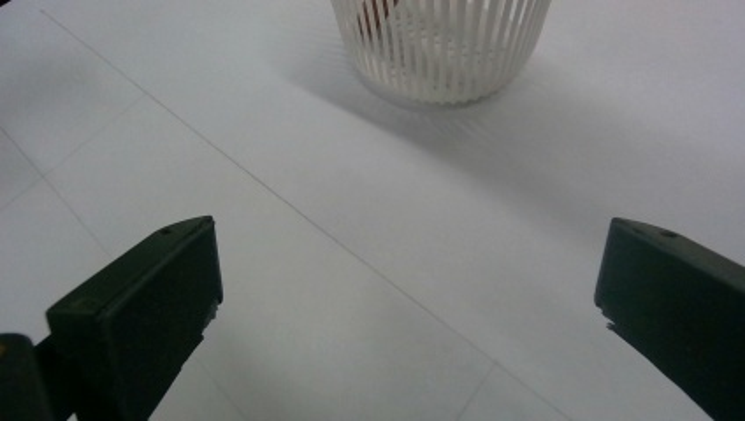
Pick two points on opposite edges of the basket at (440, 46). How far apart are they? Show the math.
Real size ≈ 11.3 cm
Edge pixels: (347, 52), (531, 52)
Apparent size = 531 - 347 = 184 px
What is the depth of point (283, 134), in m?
0.25
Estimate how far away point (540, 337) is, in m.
0.17
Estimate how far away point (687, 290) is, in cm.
6.9
